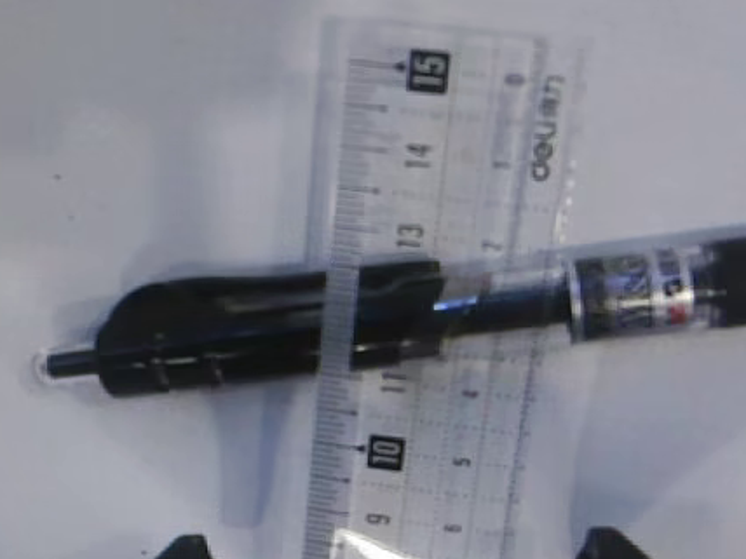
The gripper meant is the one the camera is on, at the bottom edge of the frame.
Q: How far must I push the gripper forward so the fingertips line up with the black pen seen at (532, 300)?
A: approx. 0.009 m
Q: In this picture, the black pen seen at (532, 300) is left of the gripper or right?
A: right
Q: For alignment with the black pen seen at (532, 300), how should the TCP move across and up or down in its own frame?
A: right 0.020 m and up 0.035 m
